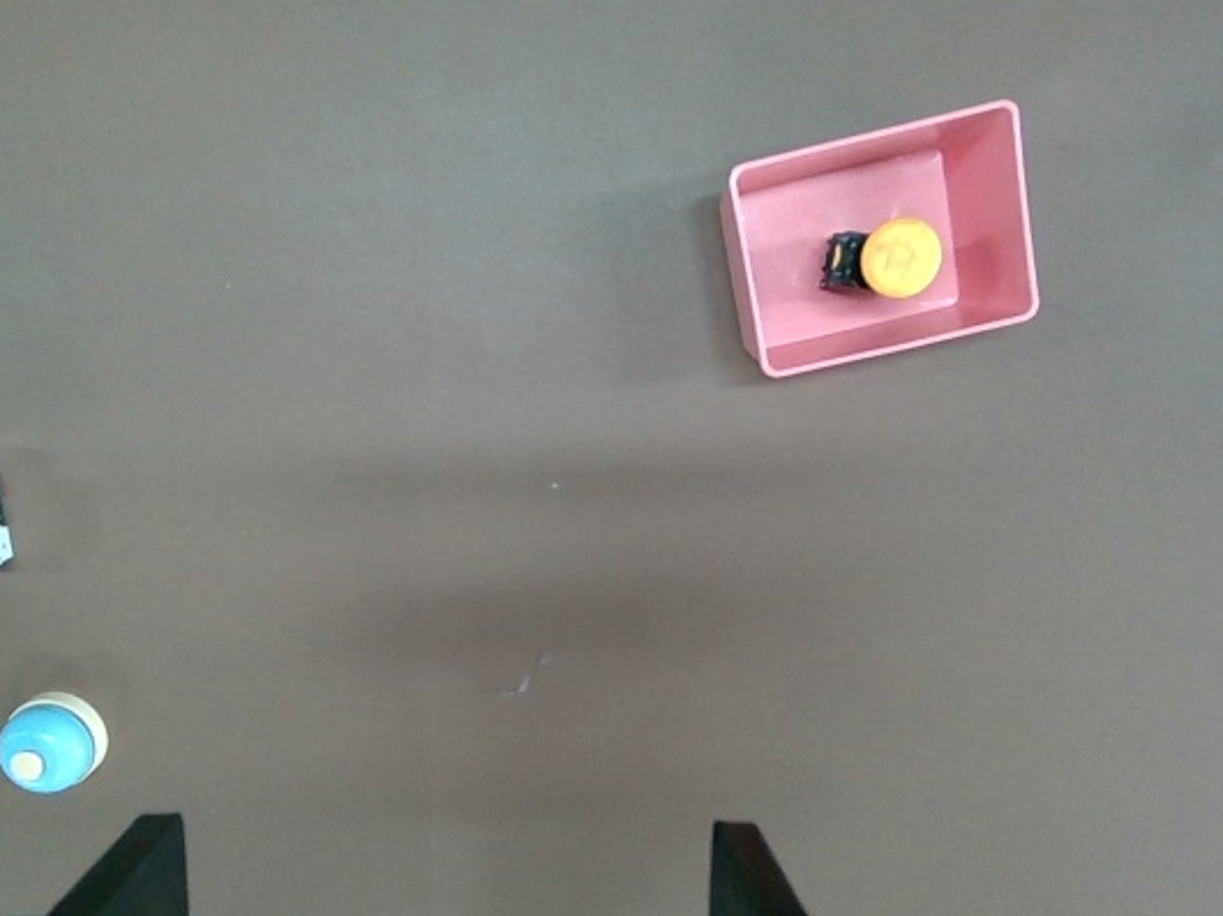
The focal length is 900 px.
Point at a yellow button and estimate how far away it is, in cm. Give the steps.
Location: (903, 250)
Edges: (861, 257), (940, 257)
Span in pixels = 940 - 861 = 79 px
True span ≈ 3.8 cm
Distance from the camera = focal length × true span / span in pixels = 900 × 3.8 / 79 = 43.3 cm
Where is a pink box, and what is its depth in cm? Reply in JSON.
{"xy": [949, 169], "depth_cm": 49.7}
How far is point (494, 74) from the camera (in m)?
0.50
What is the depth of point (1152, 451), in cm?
53.7
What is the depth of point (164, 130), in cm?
51.2
